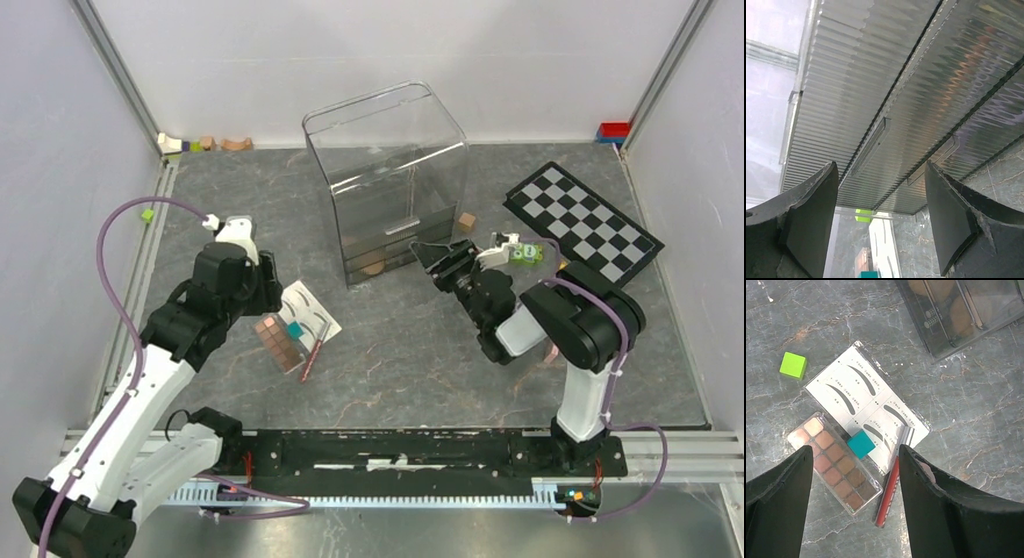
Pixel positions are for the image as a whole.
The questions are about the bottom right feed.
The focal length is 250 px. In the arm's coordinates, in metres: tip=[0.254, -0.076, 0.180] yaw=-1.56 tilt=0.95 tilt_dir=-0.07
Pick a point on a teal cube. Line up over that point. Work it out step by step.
Teal cube: at (860, 445)
Spot straight below the gripper: (841, 442)
Gap right in the image ≈ 0.021 m
Gap up in the image ≈ -0.003 m
Image right, in the arm's axes = (cos(yaw), sin(yaw)) = (cos(-1.56), sin(-1.56)) = (0.011, -1.000)
Image up, in the arm's axes = (-sin(yaw), cos(yaw)) = (1.000, 0.011)
Move = gap right × image right + gap up × image up = 0.021 × (0.011, -1.000) + (-0.003) × (1.000, 0.011) = (-0.003, -0.021) m
New position = tip + move = (0.254, -0.076) + (-0.003, -0.021) = (0.251, -0.097) m
Distance to move = √((-0.003)² + (-0.021)²) = 0.021 m
Lined up to begin with (within 0.02 m)? 0.021 ≥ 0.02, so no
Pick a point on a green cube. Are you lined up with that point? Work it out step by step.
Green cube: at (793, 365)
Spot straight below the gripper: (841, 442)
Gap right in the image ≈ -0.057 m
Gap up in the image ≈ 0.090 m
Image right, in the arm's axes = (cos(yaw), sin(yaw)) = (cos(-1.56), sin(-1.56)) = (0.011, -1.000)
Image up, in the arm's axes = (-sin(yaw), cos(yaw)) = (1.000, 0.011)
Move = gap right × image right + gap up × image up = -0.057 × (0.011, -1.000) + 0.090 × (1.000, 0.011) = (0.089, 0.058) m
New position = tip + move = (0.254, -0.076) + (0.089, 0.058) = (0.343, -0.018) m
Distance to move = √(0.089² + 0.058²) = 0.106 m
Lined up (within 0.02 m)? 0.106 ≥ 0.02, so no
